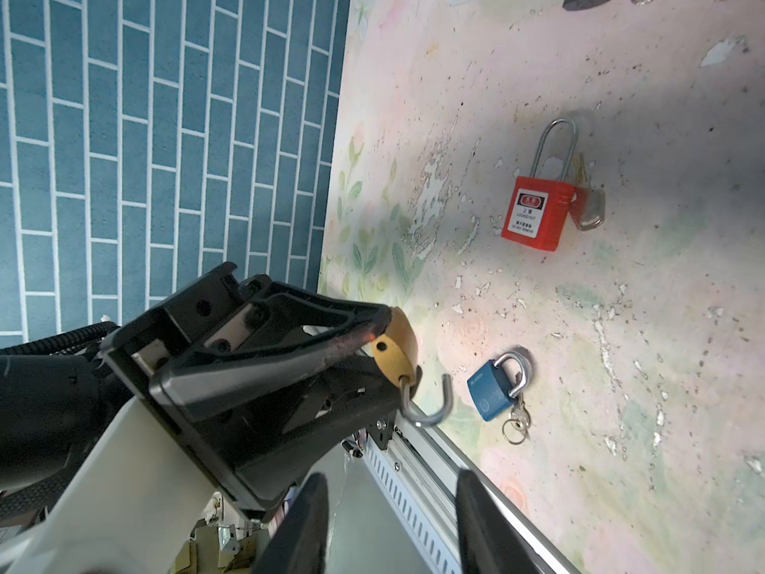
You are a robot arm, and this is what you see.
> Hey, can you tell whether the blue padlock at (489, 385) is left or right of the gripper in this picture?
right
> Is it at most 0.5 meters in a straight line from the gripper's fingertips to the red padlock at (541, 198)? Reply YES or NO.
YES
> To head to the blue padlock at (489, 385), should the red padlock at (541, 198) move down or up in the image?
down
